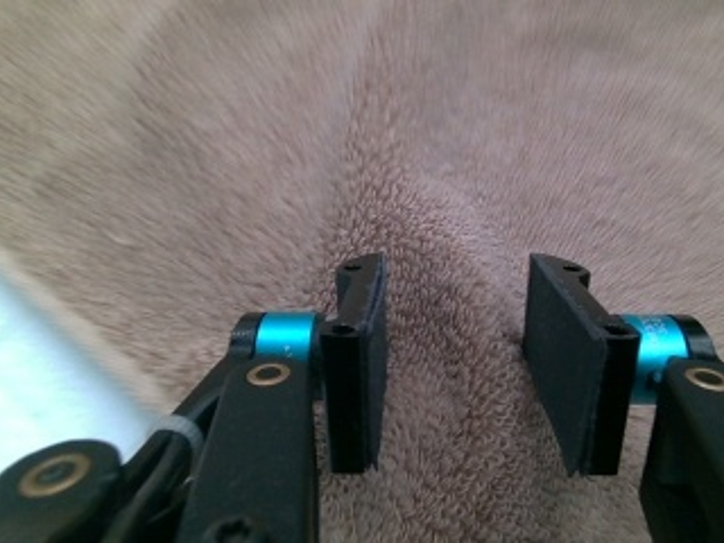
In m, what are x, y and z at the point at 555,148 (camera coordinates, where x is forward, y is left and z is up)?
(0.160, -0.066, 0.042)

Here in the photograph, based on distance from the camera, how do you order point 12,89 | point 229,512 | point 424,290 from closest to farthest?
point 229,512 → point 424,290 → point 12,89

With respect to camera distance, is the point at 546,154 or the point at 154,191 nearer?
the point at 154,191

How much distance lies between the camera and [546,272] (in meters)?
0.091

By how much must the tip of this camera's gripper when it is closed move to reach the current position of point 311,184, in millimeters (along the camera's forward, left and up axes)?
(26, 35, 32)

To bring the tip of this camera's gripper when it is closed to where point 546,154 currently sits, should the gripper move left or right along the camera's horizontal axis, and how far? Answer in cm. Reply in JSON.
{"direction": "right", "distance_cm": 4.1}

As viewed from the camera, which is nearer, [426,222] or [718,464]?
[718,464]

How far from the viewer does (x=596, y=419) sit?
7.1cm

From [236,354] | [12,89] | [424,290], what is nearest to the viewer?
[236,354]

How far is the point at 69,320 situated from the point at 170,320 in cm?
3.0

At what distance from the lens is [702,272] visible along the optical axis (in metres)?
0.151

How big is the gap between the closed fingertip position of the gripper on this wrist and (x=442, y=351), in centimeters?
1.1

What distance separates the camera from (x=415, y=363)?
0.370ft

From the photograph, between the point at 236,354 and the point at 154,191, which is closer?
the point at 236,354

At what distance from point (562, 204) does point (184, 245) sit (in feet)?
0.364

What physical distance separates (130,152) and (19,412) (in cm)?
6.8

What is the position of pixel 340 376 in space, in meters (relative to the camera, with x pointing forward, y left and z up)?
(0.076, 0.003, -0.016)

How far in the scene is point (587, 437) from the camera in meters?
0.073

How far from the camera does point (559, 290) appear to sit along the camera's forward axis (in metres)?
0.084

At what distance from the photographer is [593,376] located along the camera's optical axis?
0.070 metres

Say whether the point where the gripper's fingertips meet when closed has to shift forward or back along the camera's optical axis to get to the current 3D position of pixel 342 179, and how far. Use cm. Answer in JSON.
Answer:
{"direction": "forward", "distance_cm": 2.8}

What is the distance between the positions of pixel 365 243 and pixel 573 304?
0.061 meters

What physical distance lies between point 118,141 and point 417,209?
3.27 inches

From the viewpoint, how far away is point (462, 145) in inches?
6.22

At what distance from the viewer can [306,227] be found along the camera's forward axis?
129 mm

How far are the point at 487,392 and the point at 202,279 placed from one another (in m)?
0.069

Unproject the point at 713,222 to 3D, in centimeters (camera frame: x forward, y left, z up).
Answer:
(15.7, -12.1, 1.7)
